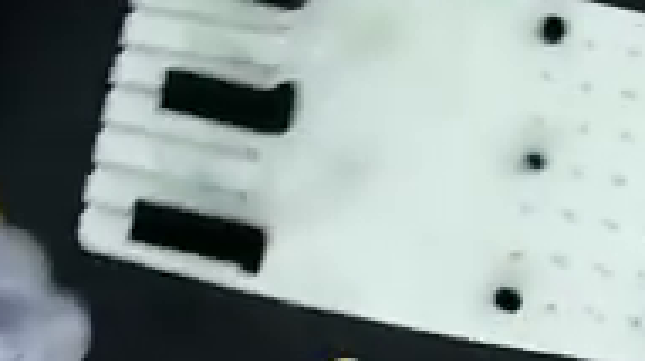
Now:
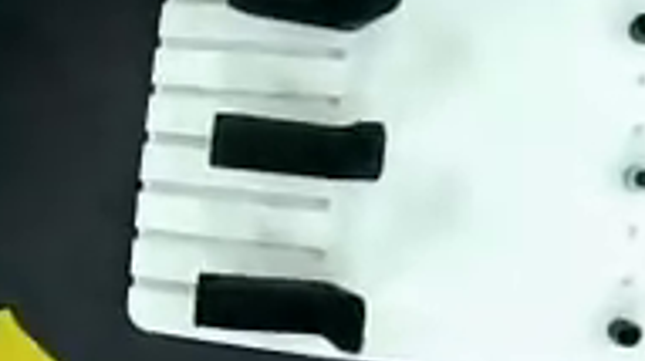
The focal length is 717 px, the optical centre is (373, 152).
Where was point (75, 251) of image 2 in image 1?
[41, 175]
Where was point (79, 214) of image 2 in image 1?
[47, 144]
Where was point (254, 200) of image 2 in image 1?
[195, 146]
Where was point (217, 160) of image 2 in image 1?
[164, 107]
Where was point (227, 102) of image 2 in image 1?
[182, 62]
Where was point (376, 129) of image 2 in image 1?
[288, 90]
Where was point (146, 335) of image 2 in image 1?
[90, 258]
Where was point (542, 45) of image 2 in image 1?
[457, 37]
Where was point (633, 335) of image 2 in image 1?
[515, 304]
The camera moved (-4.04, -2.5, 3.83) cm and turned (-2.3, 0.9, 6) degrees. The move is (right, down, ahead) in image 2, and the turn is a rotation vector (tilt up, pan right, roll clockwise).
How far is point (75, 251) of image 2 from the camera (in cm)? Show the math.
In image 1: (41, 175)
Lens distortion: too large to triangulate
Depth by eye ≈ 29.1 cm
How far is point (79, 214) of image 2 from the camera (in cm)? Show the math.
In image 1: (47, 144)
Lens distortion: too large to triangulate
Depth by eye ≈ 29.3 cm
